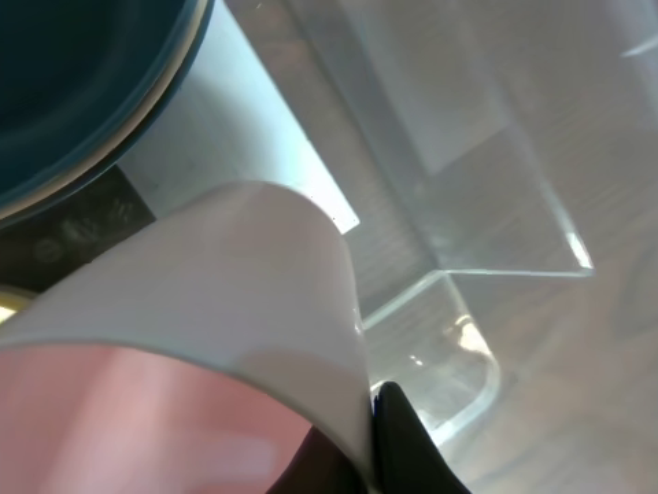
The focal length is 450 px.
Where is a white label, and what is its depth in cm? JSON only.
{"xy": [266, 131], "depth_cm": 19.3}
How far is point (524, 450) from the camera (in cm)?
24.9
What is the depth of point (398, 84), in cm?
21.1
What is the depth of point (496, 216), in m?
0.232
